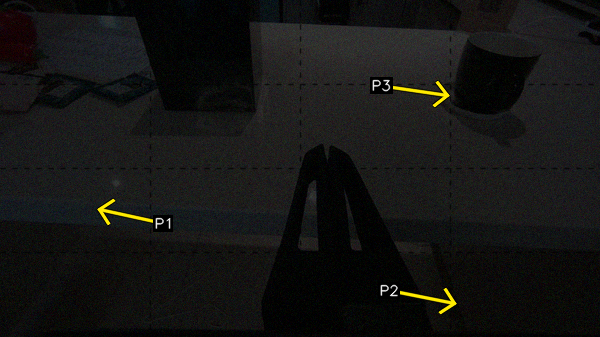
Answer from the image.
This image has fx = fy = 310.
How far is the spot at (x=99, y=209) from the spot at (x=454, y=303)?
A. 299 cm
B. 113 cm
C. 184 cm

B

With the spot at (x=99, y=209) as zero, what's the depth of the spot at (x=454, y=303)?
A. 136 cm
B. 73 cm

B

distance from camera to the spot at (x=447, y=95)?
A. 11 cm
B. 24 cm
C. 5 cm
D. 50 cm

D

